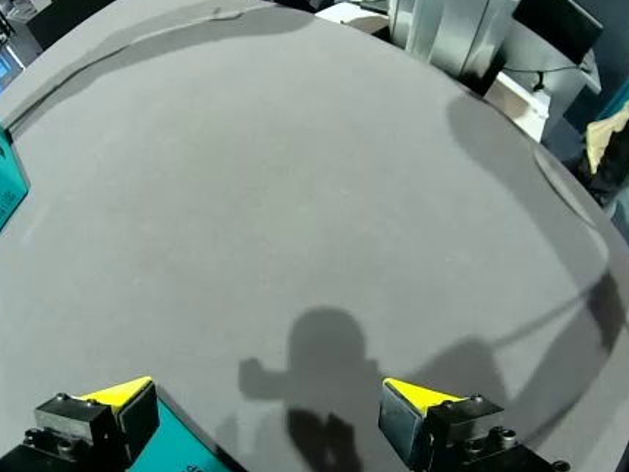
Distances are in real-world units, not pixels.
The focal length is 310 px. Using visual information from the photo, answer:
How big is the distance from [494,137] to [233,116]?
37.8 centimetres

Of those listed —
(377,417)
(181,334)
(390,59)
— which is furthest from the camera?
(390,59)

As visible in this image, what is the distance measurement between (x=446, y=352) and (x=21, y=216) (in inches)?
24.28

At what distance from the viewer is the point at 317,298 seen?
296mm

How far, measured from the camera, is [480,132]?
396 millimetres

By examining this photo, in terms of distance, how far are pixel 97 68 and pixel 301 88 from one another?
45.8cm

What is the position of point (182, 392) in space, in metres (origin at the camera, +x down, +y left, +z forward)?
(0.149, 0.126, 0.252)

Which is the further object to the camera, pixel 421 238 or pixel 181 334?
pixel 421 238

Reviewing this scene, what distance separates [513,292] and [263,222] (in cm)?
29.8

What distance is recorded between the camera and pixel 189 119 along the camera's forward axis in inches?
15.25

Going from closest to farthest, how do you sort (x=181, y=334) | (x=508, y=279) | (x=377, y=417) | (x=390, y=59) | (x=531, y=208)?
(x=377, y=417)
(x=181, y=334)
(x=508, y=279)
(x=531, y=208)
(x=390, y=59)

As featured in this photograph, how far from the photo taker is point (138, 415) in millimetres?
77

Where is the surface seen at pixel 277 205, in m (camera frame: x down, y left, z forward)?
(-0.033, 0.039, 0.334)

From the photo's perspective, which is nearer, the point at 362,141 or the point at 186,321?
the point at 186,321

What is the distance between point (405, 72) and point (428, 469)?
0.513 metres

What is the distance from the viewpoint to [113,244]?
31.1 centimetres

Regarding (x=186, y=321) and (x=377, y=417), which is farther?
(x=186, y=321)

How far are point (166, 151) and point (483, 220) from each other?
0.406 meters

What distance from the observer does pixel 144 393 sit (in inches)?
3.28

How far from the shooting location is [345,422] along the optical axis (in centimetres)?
24.9

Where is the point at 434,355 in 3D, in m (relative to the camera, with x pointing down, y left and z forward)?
(0.114, -0.122, 0.276)

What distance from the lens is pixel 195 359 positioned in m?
0.266

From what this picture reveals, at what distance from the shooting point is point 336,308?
0.292 metres
